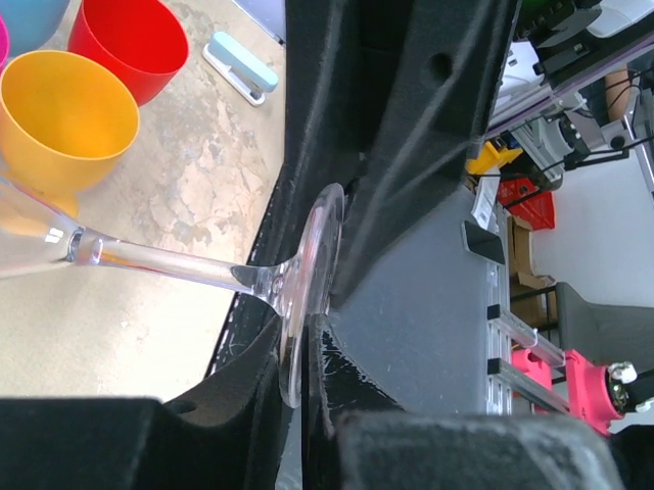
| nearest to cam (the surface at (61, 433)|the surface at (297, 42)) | The surface at (61, 433) |
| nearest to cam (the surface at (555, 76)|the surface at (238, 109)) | The surface at (555, 76) |
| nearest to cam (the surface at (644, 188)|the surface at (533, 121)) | The surface at (533, 121) |
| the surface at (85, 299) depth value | 40.7 cm |
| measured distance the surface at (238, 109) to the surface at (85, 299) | 33.6 cm |
